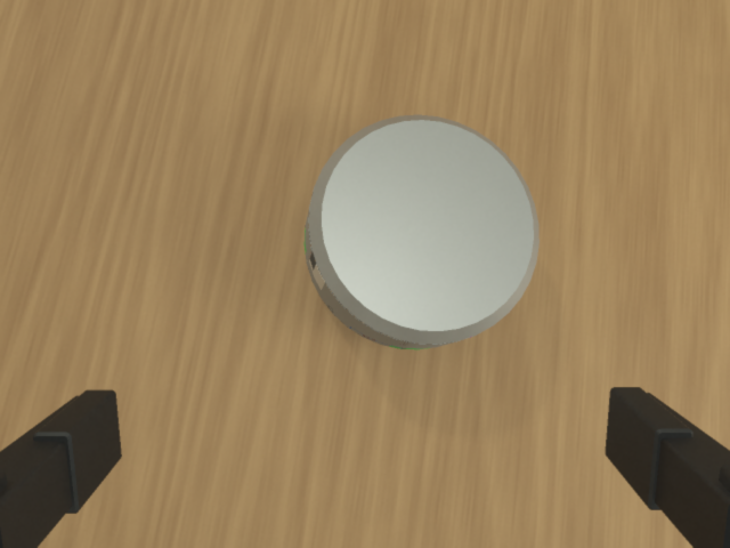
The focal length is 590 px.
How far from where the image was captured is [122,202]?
0.745ft

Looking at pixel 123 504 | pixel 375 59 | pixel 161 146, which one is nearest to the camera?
pixel 123 504

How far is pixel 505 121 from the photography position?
261 millimetres

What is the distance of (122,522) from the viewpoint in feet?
0.675

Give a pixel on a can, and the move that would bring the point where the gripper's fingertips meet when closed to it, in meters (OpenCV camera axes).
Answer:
(420, 233), offset (0.020, -0.047, 0.075)

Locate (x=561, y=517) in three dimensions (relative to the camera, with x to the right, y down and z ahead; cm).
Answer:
(7.7, 9.5, 23.0)

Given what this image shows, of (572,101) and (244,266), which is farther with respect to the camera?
(572,101)

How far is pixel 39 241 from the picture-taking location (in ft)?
0.720

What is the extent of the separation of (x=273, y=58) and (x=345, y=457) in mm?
164

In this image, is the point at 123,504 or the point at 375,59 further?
the point at 375,59

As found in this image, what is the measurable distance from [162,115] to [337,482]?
158 millimetres

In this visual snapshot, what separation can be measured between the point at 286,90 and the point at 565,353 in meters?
0.159

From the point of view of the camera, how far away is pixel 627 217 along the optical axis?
10.27 inches

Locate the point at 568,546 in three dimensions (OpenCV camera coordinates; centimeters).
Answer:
(7.9, 10.5, 22.9)

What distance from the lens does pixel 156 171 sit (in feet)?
0.760

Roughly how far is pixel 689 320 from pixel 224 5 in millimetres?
240

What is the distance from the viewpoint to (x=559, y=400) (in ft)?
0.786

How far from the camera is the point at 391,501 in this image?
221 mm
